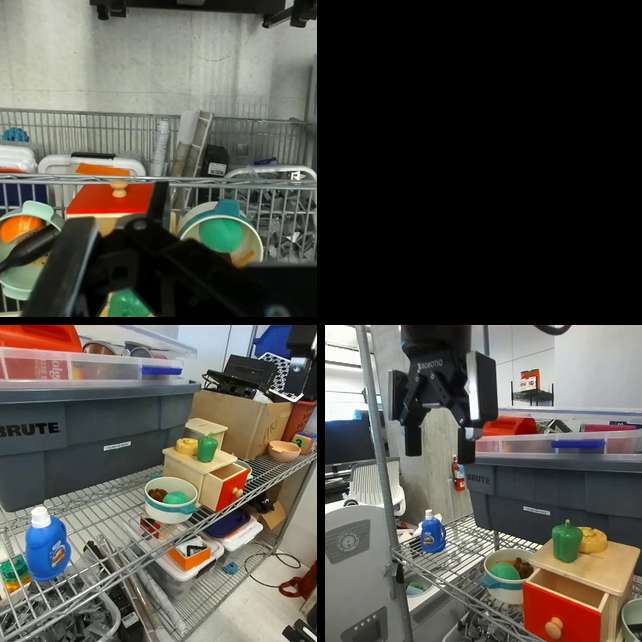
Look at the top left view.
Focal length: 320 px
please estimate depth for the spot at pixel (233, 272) 3.3in
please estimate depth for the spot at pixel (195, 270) 3.4in
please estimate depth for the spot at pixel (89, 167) 34.9in
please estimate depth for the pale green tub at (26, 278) 19.4in
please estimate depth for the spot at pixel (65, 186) 20.0in
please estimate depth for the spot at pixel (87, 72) 44.8in
